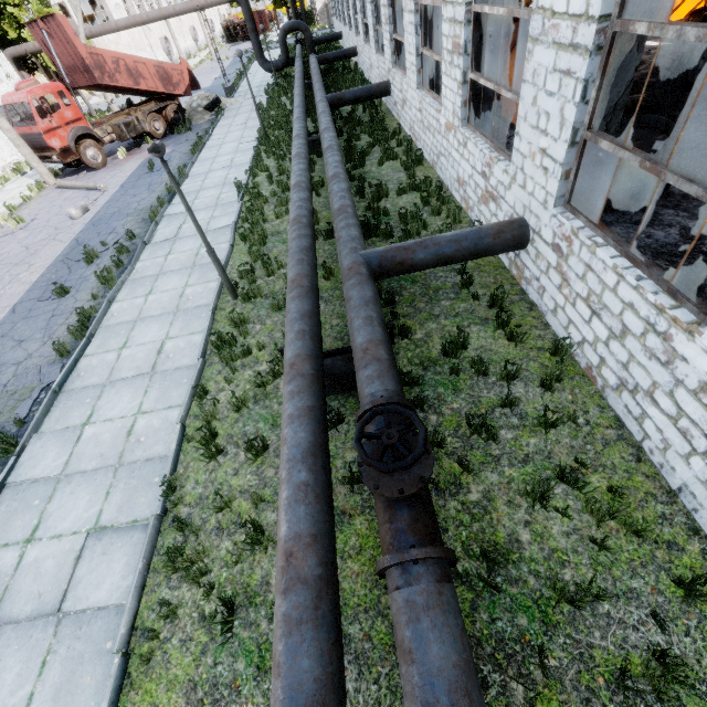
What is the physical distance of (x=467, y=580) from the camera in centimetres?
393

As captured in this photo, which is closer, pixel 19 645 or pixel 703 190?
pixel 703 190

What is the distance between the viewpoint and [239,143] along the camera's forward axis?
17.5 meters

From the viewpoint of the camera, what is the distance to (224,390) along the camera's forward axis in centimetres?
652

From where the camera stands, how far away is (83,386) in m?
7.30

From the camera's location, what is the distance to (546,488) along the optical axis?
419 centimetres

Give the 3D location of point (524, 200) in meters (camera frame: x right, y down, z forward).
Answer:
(3.01, -2.70, 6.24)

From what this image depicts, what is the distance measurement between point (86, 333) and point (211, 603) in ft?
24.2

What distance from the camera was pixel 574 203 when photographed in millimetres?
5266

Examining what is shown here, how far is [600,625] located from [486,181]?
765 cm

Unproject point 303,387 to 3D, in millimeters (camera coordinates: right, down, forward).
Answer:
(-648, 434, 4555)

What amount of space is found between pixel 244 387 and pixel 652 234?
825cm

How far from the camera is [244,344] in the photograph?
682 centimetres

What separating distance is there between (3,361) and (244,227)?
22.0ft

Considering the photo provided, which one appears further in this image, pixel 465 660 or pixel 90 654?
pixel 90 654

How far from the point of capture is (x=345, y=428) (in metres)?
5.53

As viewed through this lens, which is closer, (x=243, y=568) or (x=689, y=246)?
(x=243, y=568)

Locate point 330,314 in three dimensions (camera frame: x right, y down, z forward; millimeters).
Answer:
(-478, -828, 7461)

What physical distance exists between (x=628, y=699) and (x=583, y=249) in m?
4.87

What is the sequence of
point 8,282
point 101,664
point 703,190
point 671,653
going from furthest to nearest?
point 8,282 > point 101,664 > point 703,190 > point 671,653

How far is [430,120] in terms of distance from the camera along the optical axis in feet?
35.7

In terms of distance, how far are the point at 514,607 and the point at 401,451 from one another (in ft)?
7.61

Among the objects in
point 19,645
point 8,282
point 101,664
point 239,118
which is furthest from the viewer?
point 239,118
